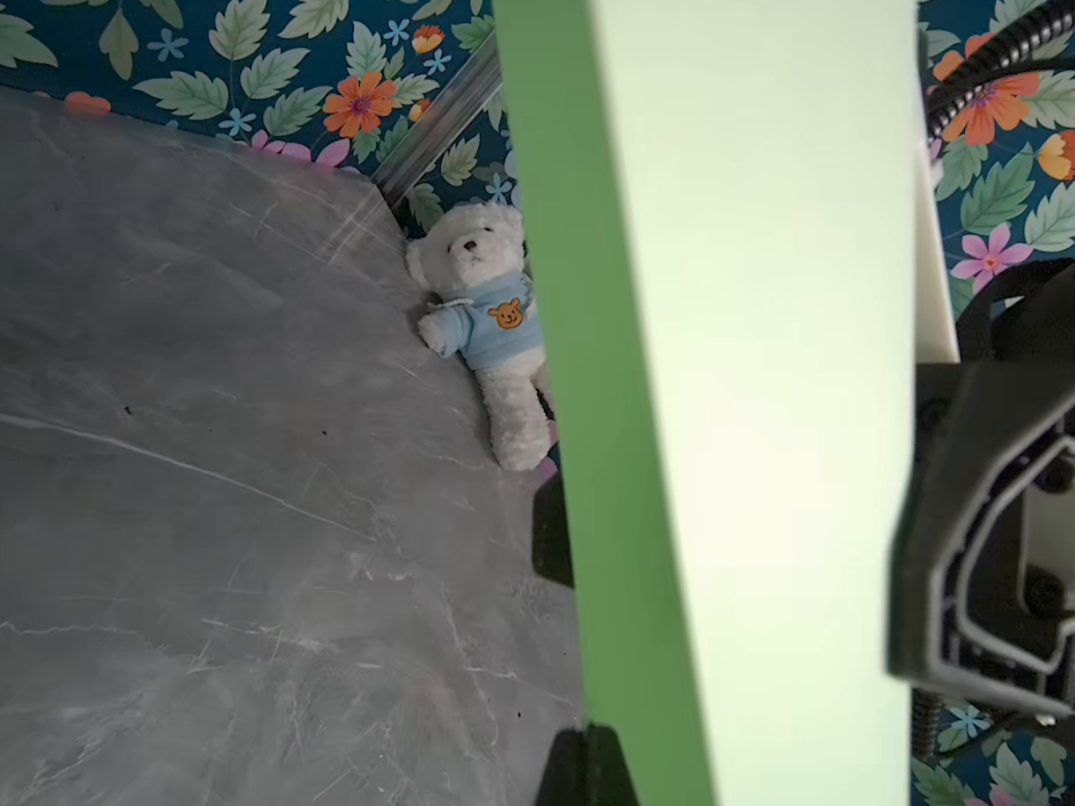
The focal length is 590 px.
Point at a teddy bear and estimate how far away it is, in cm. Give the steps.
Location: (467, 259)
Endpoints: (457, 207), (504, 467)
Span in pixels = √((504 - 457)² + (467 - 207)²) = 264 px
Real span ≈ 29.8 cm
Depth = focal length × real span / span in pixels = 590 × 29.8 / 264 = 66.6 cm
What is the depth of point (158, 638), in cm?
34.6
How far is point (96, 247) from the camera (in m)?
0.430
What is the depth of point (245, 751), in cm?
35.4
